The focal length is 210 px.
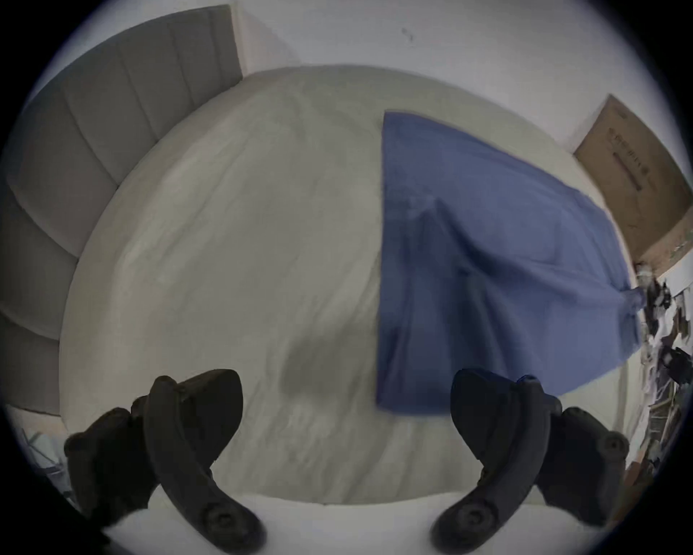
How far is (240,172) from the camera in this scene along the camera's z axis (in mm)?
168

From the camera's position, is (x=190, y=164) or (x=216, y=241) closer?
(x=216, y=241)

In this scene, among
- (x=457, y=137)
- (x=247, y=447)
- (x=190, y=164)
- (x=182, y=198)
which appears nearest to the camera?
(x=247, y=447)

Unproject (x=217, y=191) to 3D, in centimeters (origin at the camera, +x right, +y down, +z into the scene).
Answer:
(-12.2, -8.2, 15.7)

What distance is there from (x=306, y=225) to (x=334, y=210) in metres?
0.024

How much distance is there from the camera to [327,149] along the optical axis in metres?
0.182

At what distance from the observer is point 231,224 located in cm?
14.2

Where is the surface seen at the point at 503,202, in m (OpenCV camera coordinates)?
(0.170, -0.083, 0.170)

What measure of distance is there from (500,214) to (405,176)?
10.5cm

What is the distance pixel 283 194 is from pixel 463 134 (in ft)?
0.910

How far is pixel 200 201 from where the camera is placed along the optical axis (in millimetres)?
153

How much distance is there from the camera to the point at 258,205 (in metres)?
0.150

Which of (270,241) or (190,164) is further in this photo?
(190,164)

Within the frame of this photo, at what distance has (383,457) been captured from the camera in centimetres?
9.0

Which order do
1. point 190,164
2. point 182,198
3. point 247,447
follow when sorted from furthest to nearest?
1. point 190,164
2. point 182,198
3. point 247,447

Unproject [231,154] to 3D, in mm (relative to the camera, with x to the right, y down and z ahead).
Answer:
(-131, -142, 182)

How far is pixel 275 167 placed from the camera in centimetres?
16.9

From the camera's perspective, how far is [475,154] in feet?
0.661

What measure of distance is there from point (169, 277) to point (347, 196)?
0.515 feet

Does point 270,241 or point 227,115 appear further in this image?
point 227,115

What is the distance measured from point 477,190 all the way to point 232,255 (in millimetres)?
233

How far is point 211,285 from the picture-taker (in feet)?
0.404

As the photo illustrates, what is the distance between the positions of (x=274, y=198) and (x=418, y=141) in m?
0.179
